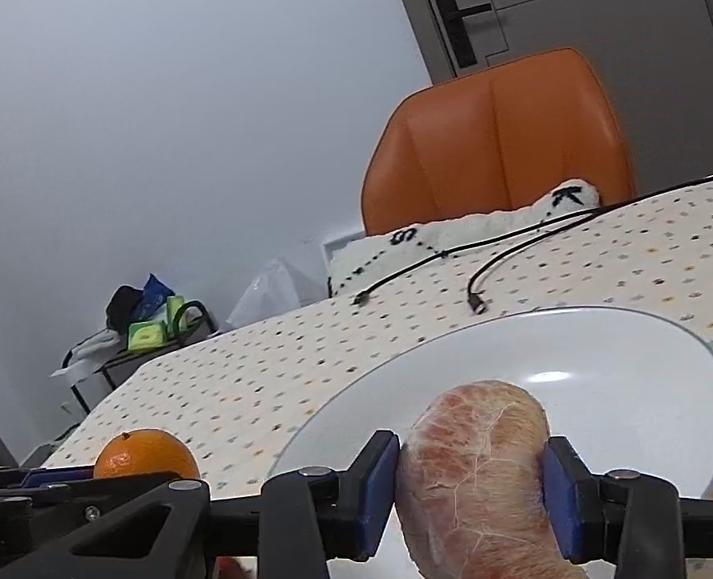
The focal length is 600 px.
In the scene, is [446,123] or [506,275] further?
[446,123]

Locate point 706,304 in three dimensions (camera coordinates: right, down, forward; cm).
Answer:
(21.0, 0.9, 32.0)

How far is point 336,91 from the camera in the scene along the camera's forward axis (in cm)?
178.0

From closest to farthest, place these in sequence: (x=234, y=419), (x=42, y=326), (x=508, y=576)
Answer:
(x=508, y=576) → (x=234, y=419) → (x=42, y=326)

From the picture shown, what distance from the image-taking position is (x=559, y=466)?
0.109 metres

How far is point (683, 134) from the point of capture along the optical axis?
5.145ft

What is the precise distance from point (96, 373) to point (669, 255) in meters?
2.254

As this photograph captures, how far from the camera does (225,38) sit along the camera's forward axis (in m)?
1.788

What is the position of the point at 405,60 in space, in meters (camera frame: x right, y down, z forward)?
(0.125, -0.681, 1.699)

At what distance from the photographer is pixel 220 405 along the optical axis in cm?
49.5

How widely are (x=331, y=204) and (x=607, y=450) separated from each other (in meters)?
1.724

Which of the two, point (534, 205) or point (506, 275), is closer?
point (506, 275)

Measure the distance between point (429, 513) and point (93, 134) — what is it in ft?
7.300

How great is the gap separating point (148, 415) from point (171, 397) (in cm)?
2.9

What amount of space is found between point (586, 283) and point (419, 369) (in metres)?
0.160

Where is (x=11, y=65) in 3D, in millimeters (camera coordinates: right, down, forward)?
(-1409, -865, 1978)

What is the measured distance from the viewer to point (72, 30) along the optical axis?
1876mm

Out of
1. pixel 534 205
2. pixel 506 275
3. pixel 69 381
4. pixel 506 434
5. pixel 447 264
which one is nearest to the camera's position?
pixel 506 434

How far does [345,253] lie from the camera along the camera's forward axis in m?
1.050

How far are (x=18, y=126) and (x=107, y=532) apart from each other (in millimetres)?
2489

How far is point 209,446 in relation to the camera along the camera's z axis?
43.2 centimetres

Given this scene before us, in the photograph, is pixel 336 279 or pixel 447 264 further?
pixel 336 279

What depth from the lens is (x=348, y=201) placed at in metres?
1.902
